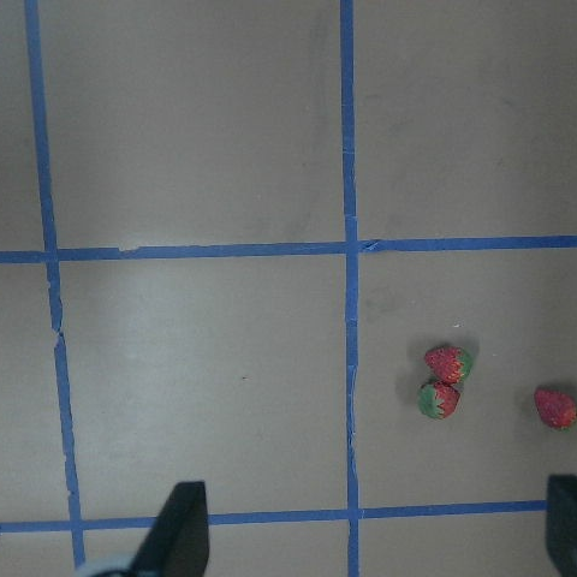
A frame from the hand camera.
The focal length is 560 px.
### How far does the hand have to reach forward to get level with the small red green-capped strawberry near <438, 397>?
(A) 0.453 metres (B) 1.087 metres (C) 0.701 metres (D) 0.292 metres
D

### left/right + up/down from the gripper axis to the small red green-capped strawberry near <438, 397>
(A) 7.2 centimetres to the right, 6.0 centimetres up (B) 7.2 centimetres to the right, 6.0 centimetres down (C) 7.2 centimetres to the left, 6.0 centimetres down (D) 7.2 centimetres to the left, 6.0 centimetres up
B

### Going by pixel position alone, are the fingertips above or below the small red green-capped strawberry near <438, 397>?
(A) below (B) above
A

